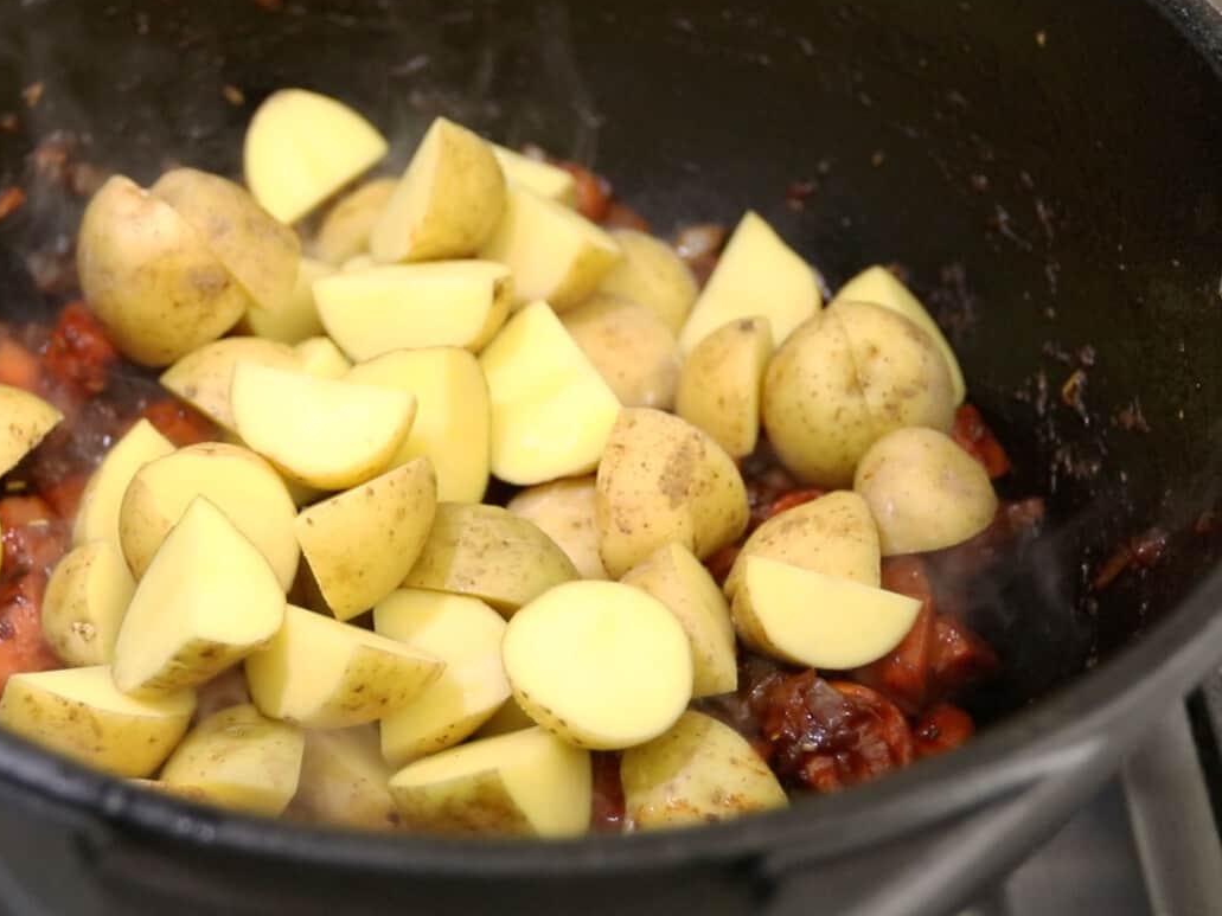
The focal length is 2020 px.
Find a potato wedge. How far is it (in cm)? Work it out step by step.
Location: (499, 788)
Edges: (391, 793), (589, 785)
Size in pixels = √((589 − 391)² + (793 − 785)²) = 198 px
Actual size ≈ 4.1 cm
Depth = focal length × actual size / size in pixels = 2020 × 4.1 / 198 = 41.8 cm
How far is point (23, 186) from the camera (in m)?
0.55
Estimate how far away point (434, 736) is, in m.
0.44
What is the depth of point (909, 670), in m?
0.47
